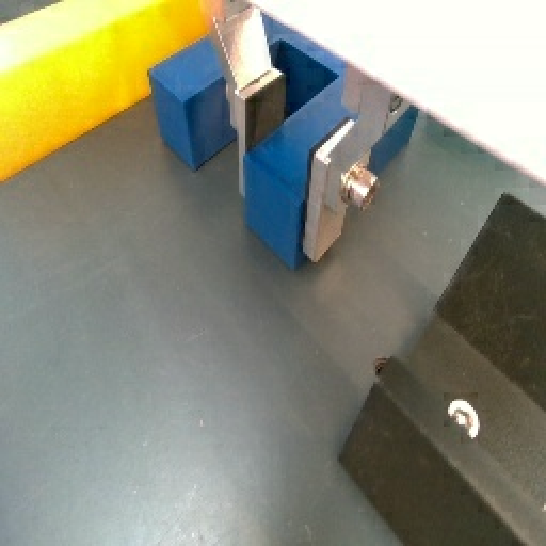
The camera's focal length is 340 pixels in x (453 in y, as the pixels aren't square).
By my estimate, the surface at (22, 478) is 11 cm from the camera.
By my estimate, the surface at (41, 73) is 16 cm from the camera.
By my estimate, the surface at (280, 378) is 12 cm from the camera.
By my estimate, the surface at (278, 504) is 10 cm from the camera.
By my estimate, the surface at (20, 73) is 16 cm from the camera.
